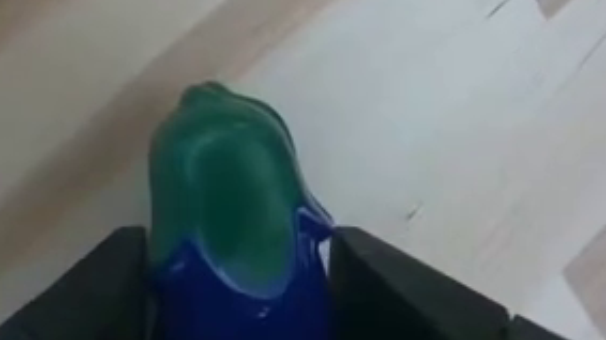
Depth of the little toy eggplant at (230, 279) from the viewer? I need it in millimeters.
83 millimeters.
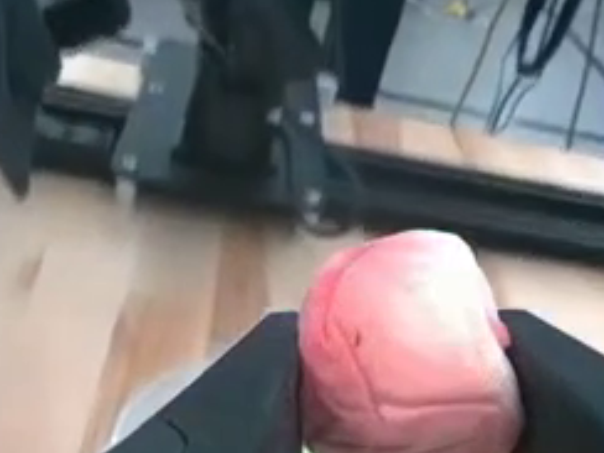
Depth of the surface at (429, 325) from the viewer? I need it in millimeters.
95 millimeters.
